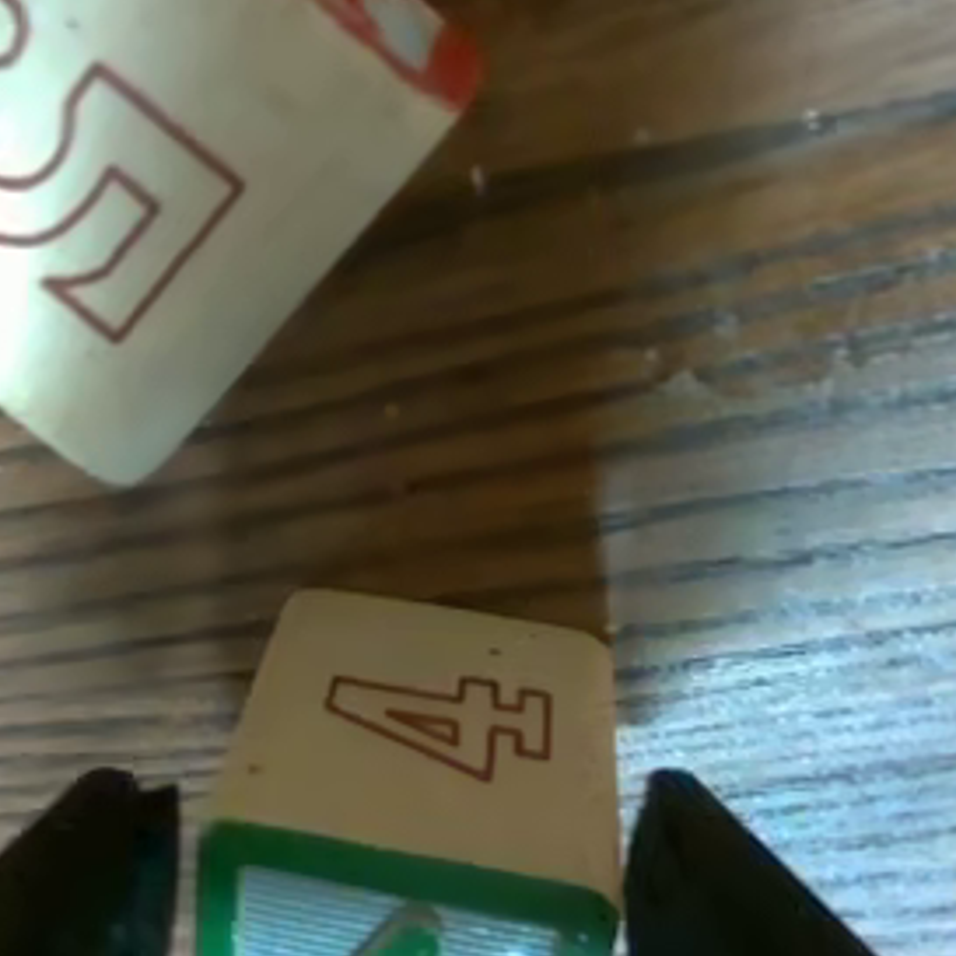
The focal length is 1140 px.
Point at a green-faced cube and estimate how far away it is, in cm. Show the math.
Location: (414, 828)
Edge pixels: (208, 824), (617, 837)
Size in pixels = sqrt((617 - 208)^2 + (837 - 824)^2) = 409 px
Actual size ≈ 3.0 cm
Distance from the camera = focal length * actual size / size in pixels = 1140 * 3.0 / 409 = 8.4 cm
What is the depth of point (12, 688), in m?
0.117
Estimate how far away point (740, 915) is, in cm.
7.0
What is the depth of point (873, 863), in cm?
10.8
